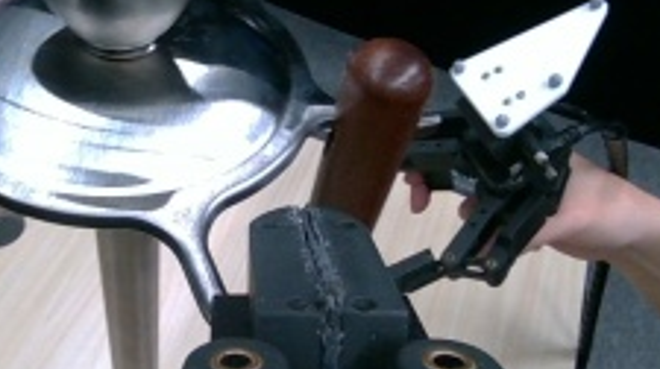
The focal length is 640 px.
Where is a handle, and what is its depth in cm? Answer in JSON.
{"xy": [385, 83], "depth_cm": 12.8}
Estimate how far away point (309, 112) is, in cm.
13.3
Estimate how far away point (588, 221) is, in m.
0.375
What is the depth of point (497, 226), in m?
0.358
